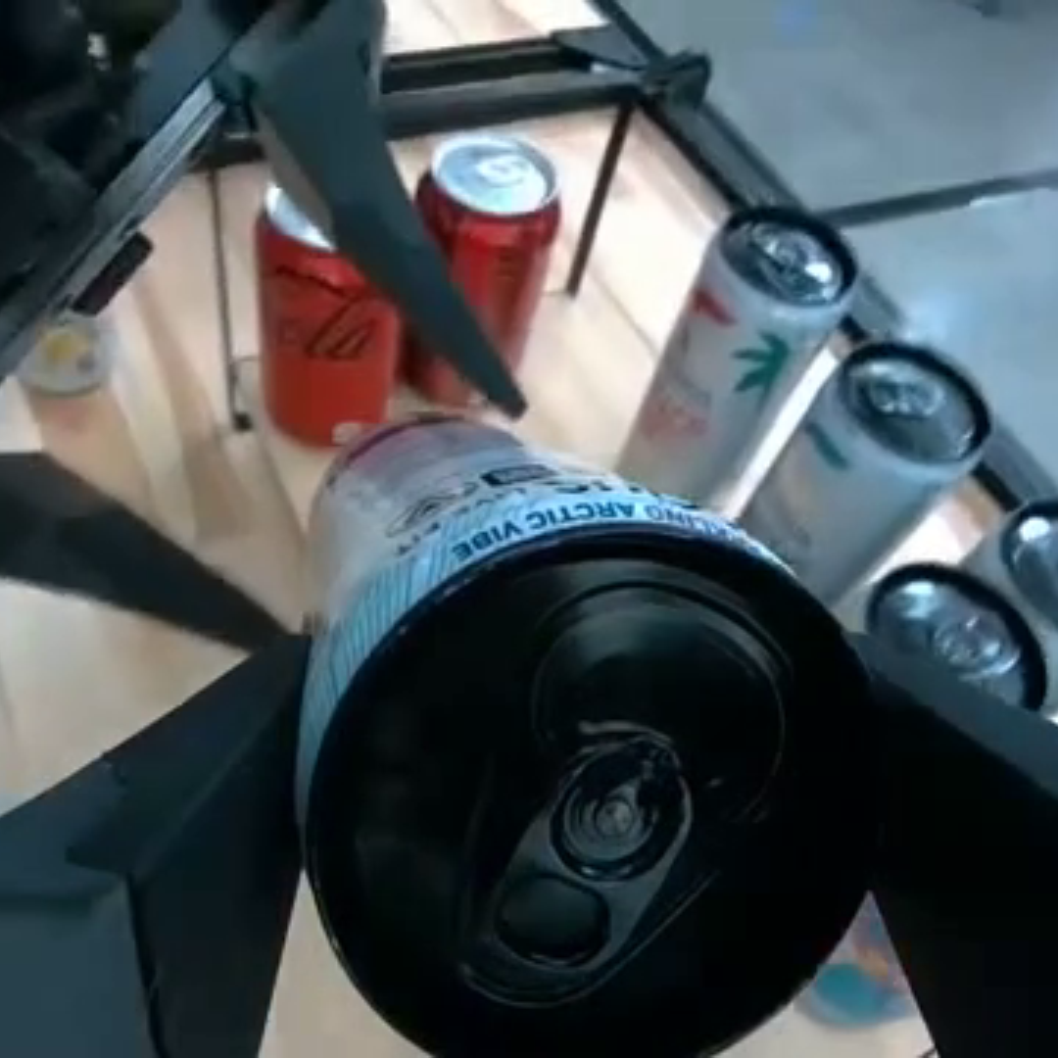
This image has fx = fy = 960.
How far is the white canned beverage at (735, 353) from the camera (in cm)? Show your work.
True size ≈ 5.1 cm
Edges: (673, 327), (795, 379)
Apparent size = √((795 − 673)² + (379 − 327)²) = 133 px
Depth = focal length × true size ÷ apparent size = 960 × 5.1 ÷ 133 = 36.8 cm
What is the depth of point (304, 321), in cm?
38.2
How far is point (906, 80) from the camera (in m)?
2.628
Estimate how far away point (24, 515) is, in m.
0.169
